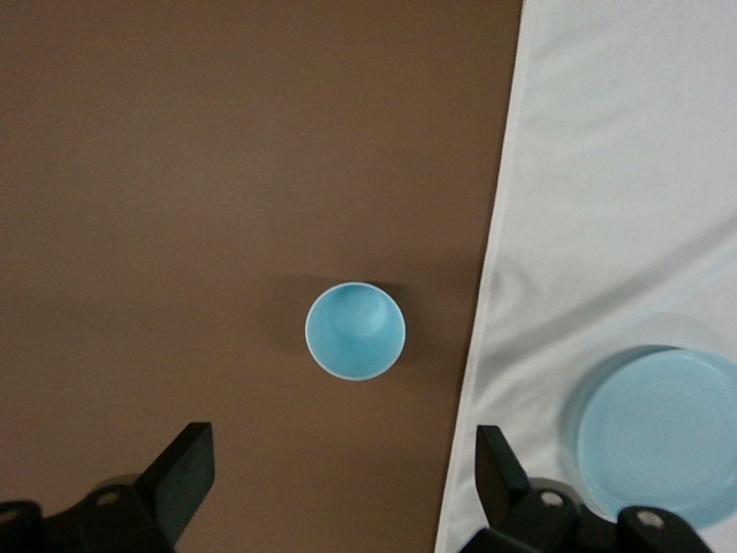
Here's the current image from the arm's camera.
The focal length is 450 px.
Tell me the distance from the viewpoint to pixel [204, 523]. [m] 0.450 m
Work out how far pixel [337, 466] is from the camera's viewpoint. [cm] 44.3 cm
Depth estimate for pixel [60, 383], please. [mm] 432 mm
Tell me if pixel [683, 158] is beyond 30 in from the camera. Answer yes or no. no
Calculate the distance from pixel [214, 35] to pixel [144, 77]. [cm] 7.4 cm
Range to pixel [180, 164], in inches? 16.0 in
